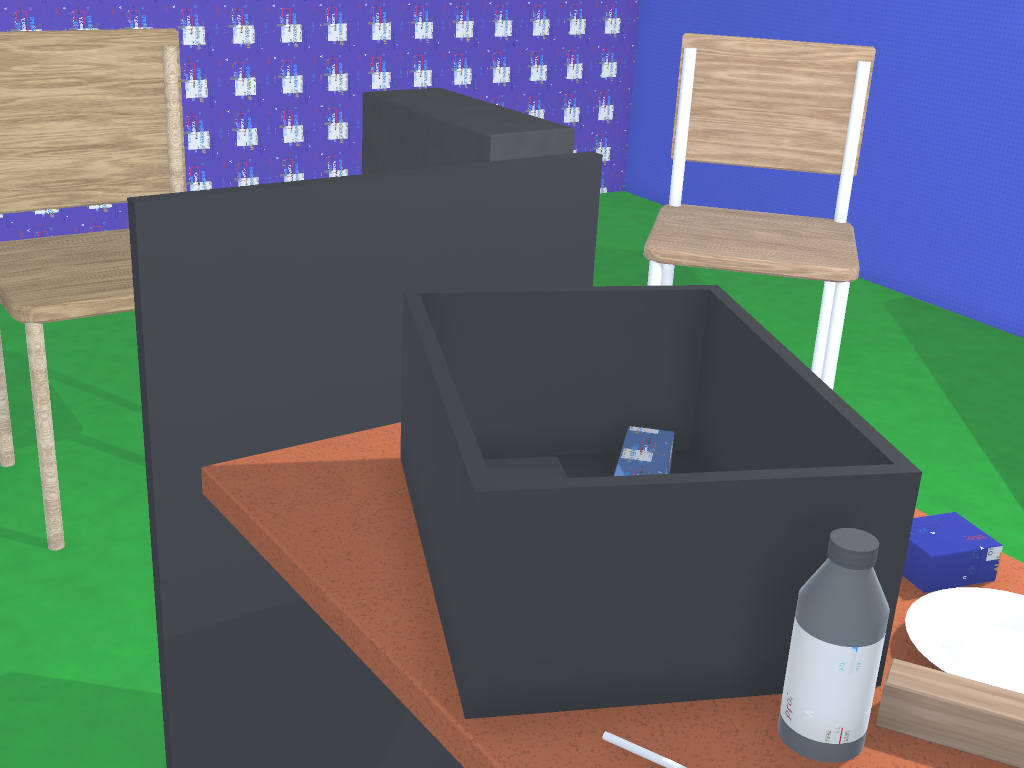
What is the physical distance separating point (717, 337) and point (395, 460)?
32.4cm

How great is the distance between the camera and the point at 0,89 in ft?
7.497

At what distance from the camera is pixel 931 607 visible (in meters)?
0.962

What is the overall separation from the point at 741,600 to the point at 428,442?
28.1 centimetres

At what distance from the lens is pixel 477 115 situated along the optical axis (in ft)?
8.674

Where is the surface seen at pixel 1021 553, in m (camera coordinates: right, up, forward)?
(0.981, -0.326, 2.400)

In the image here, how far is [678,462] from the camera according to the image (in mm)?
1207

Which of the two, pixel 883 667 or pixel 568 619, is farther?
pixel 883 667

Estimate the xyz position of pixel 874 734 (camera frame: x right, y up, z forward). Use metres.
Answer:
(0.243, -0.235, 0.837)

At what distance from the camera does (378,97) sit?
279.8cm

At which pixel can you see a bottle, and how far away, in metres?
(835, 652), 0.777 metres

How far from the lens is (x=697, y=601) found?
83.0cm

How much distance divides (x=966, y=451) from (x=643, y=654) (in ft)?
7.226

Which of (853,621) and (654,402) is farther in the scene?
(654,402)

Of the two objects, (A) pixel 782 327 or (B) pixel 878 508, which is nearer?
(B) pixel 878 508

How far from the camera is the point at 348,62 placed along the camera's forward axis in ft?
13.728

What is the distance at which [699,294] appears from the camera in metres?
1.172

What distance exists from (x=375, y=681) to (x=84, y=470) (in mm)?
1239
